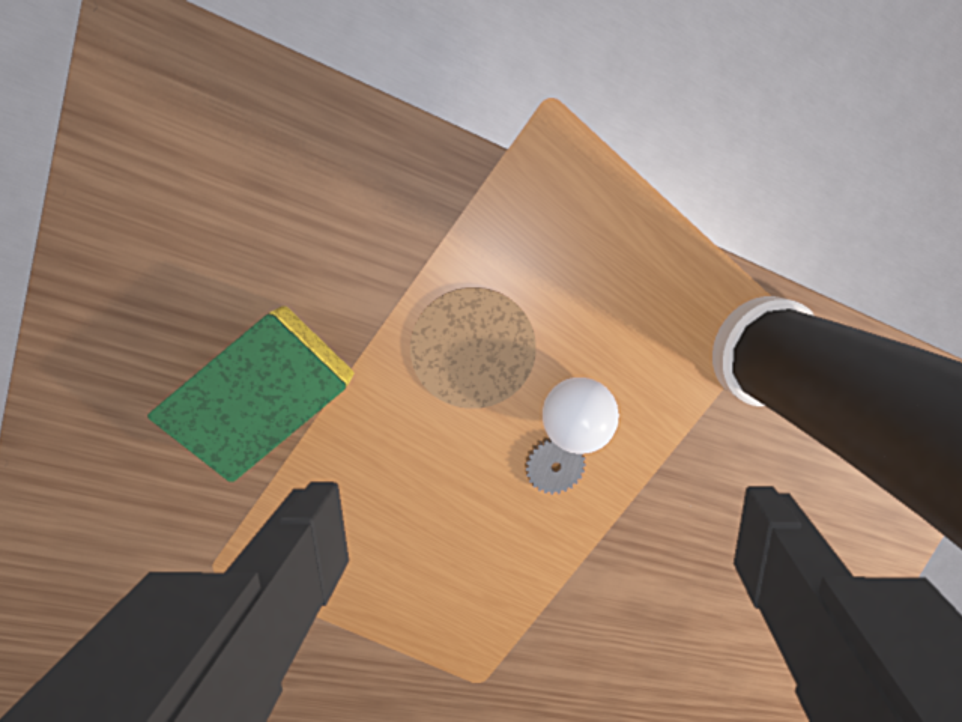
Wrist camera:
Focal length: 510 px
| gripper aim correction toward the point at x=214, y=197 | left by 20.9 cm; up by 7.8 cm |
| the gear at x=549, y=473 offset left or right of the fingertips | right by 0.2 cm |
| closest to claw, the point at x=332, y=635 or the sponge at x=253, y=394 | the sponge at x=253, y=394 |
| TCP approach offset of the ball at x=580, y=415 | 20.4 cm |
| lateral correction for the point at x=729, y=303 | right by 14.9 cm |
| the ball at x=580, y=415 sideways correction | right by 2.4 cm |
